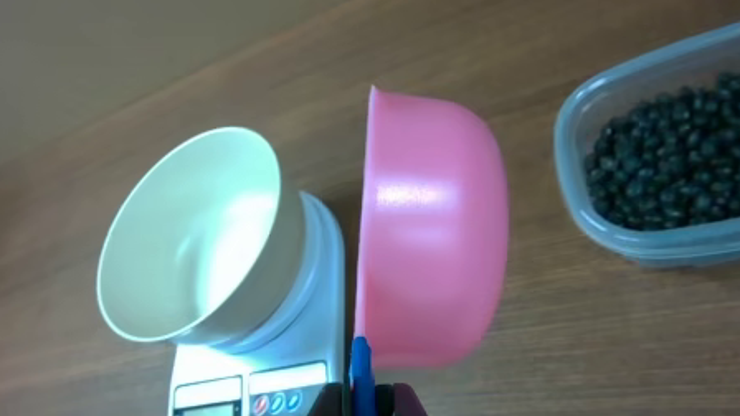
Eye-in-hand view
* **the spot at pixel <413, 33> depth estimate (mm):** 518
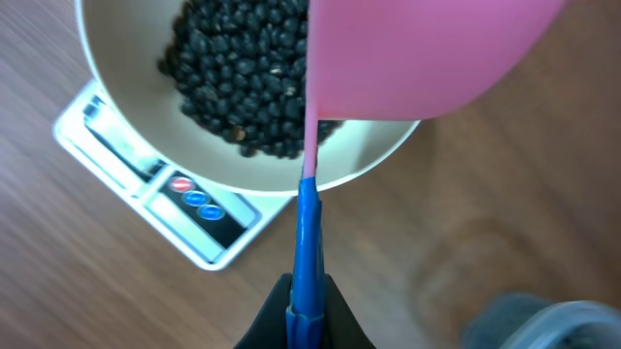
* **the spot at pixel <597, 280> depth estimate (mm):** 282
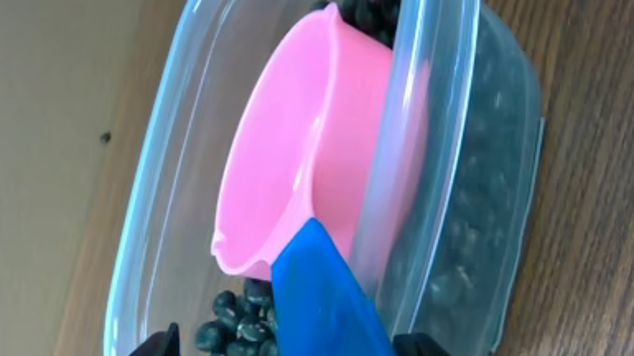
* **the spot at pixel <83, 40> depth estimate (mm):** 434
